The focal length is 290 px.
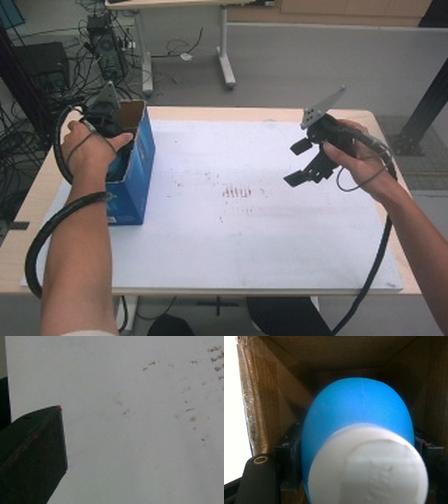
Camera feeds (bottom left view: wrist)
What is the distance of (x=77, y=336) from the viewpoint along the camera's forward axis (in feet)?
1.136

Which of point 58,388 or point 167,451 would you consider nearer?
point 167,451

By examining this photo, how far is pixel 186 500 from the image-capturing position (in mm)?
257

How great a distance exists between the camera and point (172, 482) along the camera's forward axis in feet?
0.869

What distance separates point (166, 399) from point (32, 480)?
0.743 ft

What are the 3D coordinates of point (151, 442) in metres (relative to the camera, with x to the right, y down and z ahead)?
(0.040, 0.022, 0.282)

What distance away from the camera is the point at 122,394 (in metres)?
0.306

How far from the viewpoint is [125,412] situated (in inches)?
11.80

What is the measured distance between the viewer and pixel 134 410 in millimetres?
297

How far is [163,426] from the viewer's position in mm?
283

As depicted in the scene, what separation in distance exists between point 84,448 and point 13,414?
0.303ft

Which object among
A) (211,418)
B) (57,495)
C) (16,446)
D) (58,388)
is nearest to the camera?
(16,446)

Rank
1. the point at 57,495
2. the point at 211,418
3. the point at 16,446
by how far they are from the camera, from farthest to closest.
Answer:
the point at 57,495, the point at 211,418, the point at 16,446

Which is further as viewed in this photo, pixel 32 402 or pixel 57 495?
pixel 32 402

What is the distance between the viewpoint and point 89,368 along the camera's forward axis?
328mm

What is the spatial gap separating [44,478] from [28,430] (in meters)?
0.014

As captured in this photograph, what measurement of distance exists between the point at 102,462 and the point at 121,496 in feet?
0.125

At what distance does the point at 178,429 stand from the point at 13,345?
0.225m

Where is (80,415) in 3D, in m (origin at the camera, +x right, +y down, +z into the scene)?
(-0.031, -0.005, 0.314)

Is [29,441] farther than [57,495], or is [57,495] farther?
[57,495]

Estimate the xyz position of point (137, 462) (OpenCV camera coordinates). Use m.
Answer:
(0.025, 0.041, 0.281)

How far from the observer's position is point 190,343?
11.85 inches

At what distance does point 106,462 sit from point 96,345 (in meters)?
0.135
